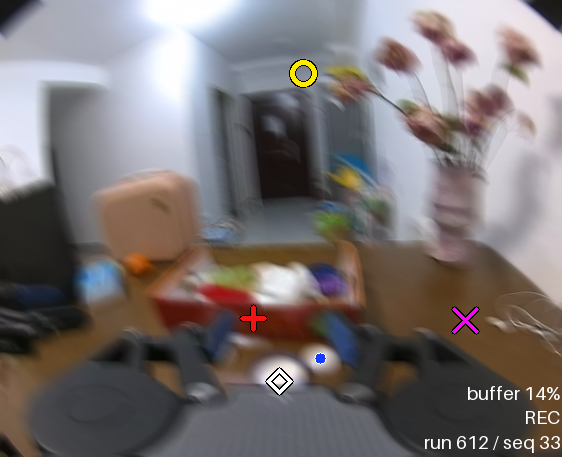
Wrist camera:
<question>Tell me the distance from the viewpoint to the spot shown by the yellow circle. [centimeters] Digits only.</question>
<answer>376.4</answer>
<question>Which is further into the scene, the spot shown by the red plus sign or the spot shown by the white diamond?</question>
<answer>spot shown by the red plus sign</answer>
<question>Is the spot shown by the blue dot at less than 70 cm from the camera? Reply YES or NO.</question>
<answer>YES</answer>
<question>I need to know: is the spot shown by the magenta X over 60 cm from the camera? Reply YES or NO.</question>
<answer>NO</answer>
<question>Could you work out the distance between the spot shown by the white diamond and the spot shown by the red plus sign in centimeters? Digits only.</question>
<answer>9.7</answer>
